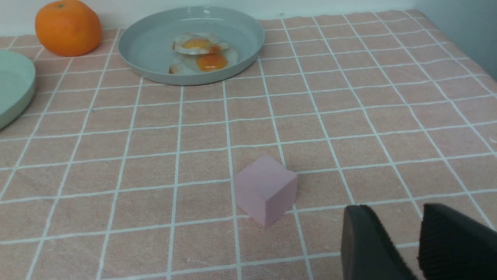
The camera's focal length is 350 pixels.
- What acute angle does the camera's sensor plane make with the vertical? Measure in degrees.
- 43°
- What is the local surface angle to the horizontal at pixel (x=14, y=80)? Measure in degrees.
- 11°
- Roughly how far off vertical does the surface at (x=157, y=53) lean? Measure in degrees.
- 90°
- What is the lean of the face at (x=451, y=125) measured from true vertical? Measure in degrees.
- 90°
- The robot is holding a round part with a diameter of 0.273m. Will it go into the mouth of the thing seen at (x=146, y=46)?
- no
